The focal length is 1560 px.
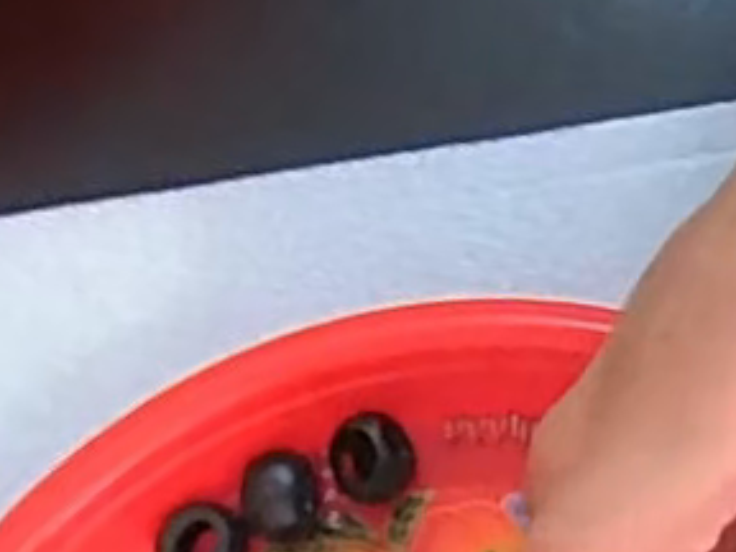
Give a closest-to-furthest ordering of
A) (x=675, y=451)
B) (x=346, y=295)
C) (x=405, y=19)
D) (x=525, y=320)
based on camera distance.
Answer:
(x=675, y=451), (x=525, y=320), (x=346, y=295), (x=405, y=19)

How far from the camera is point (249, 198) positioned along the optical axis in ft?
1.12

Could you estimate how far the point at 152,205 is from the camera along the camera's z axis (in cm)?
34.4

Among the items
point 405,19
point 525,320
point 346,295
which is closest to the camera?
point 525,320

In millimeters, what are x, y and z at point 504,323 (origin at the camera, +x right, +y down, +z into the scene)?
(27, 9, 303)

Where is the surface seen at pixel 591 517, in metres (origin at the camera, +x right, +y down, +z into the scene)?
(0.027, 0.029, 0.190)

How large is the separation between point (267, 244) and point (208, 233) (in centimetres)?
1.3

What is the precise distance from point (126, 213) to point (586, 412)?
14.9 cm

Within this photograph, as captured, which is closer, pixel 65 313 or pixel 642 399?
pixel 642 399

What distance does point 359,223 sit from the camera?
1.109 feet

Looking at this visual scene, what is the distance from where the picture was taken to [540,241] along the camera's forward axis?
0.33m

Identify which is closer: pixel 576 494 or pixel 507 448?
pixel 576 494

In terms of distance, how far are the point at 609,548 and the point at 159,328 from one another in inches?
6.66

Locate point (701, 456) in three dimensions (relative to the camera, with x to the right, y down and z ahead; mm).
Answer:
(41, 22, 190)

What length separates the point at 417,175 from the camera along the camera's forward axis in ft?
1.11

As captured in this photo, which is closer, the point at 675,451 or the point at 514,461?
the point at 675,451

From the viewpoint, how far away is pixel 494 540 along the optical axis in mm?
315

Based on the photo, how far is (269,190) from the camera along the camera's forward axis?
34.2 centimetres

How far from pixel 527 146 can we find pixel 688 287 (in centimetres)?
13.9

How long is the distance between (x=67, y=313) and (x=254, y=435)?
0.184ft

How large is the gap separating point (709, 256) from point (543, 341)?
10.0 cm

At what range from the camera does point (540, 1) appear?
0.40 metres

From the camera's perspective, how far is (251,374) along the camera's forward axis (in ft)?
1.01
